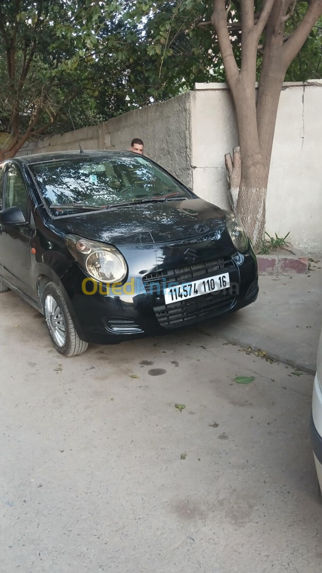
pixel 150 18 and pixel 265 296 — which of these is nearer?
pixel 265 296

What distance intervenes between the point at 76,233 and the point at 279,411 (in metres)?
1.90

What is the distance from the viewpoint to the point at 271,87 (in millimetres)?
6168

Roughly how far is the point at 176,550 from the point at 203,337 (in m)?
2.37

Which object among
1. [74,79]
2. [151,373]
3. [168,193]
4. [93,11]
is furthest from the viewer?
[74,79]

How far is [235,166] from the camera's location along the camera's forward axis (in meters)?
6.27

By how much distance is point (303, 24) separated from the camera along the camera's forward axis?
6121 millimetres

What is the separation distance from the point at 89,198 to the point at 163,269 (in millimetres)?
1138

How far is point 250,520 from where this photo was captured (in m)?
2.15

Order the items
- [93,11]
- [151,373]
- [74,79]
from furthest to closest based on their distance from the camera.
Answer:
[74,79] > [93,11] > [151,373]

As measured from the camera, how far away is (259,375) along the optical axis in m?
3.51

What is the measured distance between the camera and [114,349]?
4.13 m

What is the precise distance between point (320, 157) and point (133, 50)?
3596mm

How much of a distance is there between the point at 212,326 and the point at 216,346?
398 millimetres

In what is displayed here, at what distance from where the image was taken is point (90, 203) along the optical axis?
161 inches

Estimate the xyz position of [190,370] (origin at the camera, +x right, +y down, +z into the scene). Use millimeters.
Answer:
(218, 630, 3645)

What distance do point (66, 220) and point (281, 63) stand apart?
13.3ft

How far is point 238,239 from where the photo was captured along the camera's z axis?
4.00 metres

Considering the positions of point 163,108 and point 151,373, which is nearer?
point 151,373

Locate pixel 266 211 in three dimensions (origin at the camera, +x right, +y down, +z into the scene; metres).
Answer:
(1.47, -1.04, 6.79)

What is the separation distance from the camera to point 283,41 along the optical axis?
662cm

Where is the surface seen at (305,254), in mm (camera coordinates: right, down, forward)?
(1965, -437, 6629)

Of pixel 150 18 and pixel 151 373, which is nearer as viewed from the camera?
pixel 151 373
